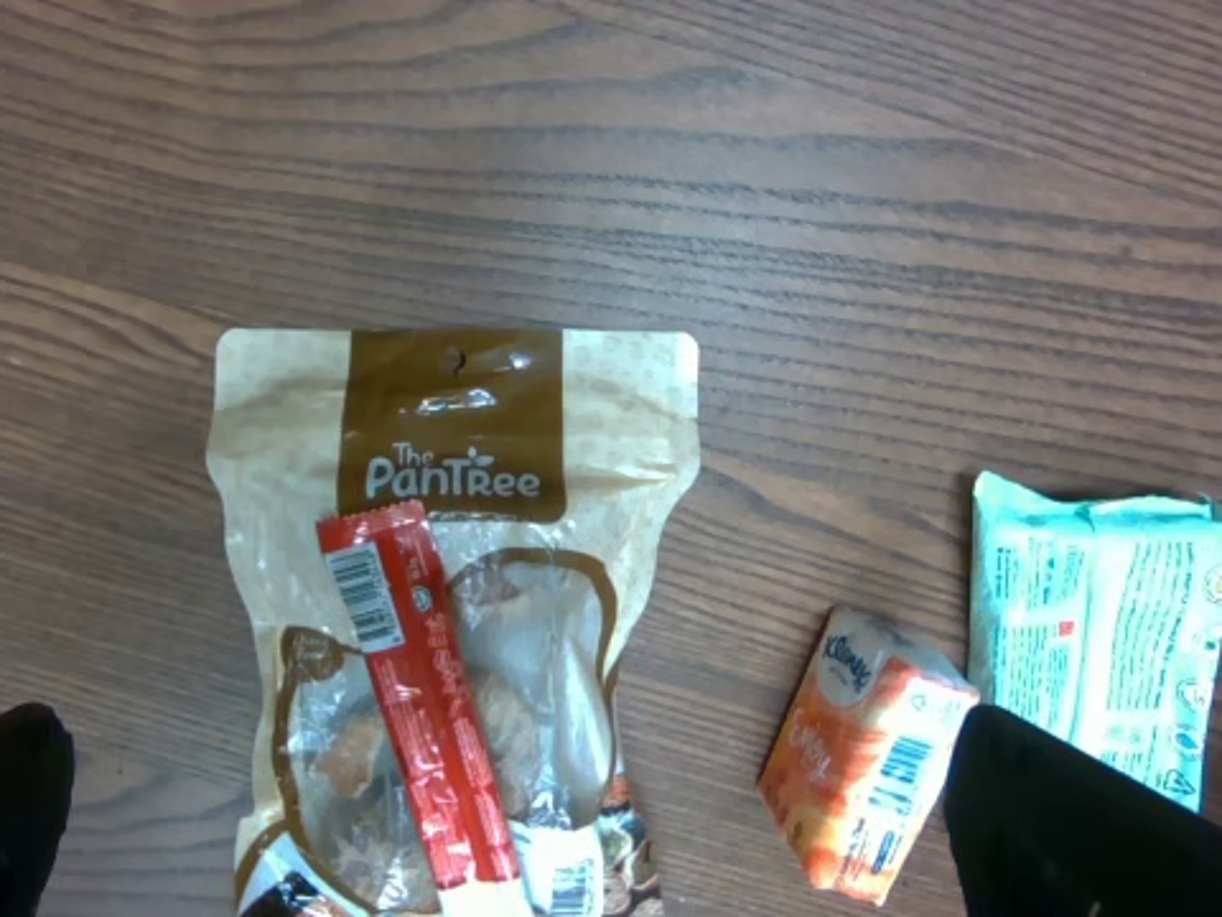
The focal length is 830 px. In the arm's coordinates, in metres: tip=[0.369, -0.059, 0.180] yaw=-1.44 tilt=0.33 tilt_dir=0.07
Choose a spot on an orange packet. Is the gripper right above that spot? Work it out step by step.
Orange packet: pixel (854, 775)
Spot straight below the gripper: (483, 502)
Offset right in the picture: about 0.111 m
Offset up in the picture: about -0.077 m
Picture right, in the arm's axes = (cos(yaw), sin(yaw)) = (cos(-1.44), sin(-1.44)) = (0.130, -0.991)
Picture up, in the arm's axes = (-sin(yaw), cos(yaw)) = (0.991, 0.130)
Move = offset right * picture right + offset up * picture up = 0.111 * (0.130, -0.991) + (-0.077) * (0.991, 0.130) = (-0.062, -0.120) m
Target = tip + move = (0.369, -0.059) + (-0.062, -0.120) = (0.307, -0.179) m
Distance to move = sqrt((-0.062)^2 + (-0.120)^2) = 0.135 m
Lined up (within 0.02 m)? 0.135 >= 0.02, so no
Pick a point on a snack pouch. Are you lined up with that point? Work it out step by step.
Snack pouch: pixel (1101, 571)
Spot straight below the gripper: (483, 502)
Offset right in the picture: about 0.194 m
Offset up in the picture: about -0.020 m
Picture right, in the arm's axes = (cos(yaw), sin(yaw)) = (cos(-1.44), sin(-1.44)) = (0.130, -0.991)
Picture up, in the arm's axes = (-sin(yaw), cos(yaw)) = (0.991, 0.130)
Move = offset right * picture right + offset up * picture up = 0.194 * (0.130, -0.991) + (-0.020) * (0.991, 0.130) = (0.005, -0.195) m
Target = tip + move = (0.369, -0.059) + (0.005, -0.195) = (0.374, -0.254) m
Distance to move = sqrt(0.005^2 + (-0.195)^2) = 0.195 m
Lined up (within 0.02 m)? 0.195 >= 0.02, so no
